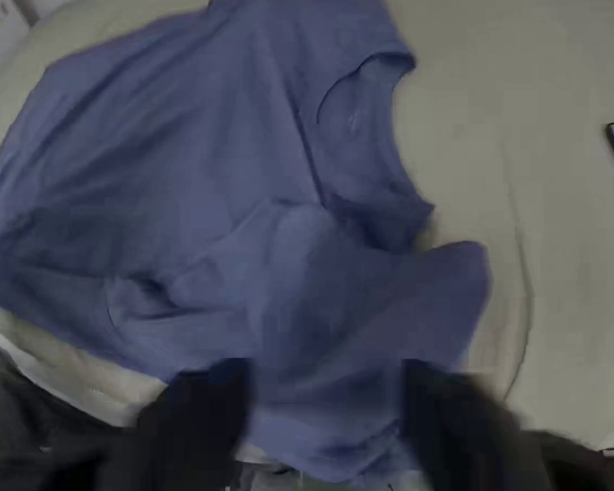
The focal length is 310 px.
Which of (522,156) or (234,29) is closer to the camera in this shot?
(522,156)

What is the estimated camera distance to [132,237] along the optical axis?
9.08 inches

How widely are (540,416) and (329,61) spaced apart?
339 mm

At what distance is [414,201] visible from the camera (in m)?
0.201

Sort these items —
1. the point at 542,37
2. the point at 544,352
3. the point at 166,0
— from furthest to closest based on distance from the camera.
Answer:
the point at 166,0 > the point at 542,37 > the point at 544,352

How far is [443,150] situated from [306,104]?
0.394 feet

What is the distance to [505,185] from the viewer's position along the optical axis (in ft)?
0.644

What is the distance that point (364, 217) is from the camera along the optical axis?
7.97 inches

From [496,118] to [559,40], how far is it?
0.232 meters

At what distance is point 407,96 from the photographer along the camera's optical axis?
0.239 metres

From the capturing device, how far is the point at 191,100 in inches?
10.49

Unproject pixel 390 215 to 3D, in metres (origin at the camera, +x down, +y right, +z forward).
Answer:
(-0.020, 0.055, 0.199)

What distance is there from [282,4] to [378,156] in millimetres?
263

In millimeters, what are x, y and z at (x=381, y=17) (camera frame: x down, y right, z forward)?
(-259, 81, 280)

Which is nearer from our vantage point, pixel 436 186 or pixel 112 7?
pixel 436 186

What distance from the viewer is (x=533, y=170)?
0.197m

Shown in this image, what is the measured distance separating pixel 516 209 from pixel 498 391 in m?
0.127

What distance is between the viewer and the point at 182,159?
0.247 metres

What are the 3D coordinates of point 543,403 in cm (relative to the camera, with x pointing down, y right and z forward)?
(10.4, 14.8, 14.0)

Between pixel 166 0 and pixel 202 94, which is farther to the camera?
pixel 166 0

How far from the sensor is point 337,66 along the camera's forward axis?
0.257 metres

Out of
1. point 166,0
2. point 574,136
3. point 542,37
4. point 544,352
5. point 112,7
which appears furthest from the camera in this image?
point 112,7

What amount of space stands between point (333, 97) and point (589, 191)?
0.239 metres
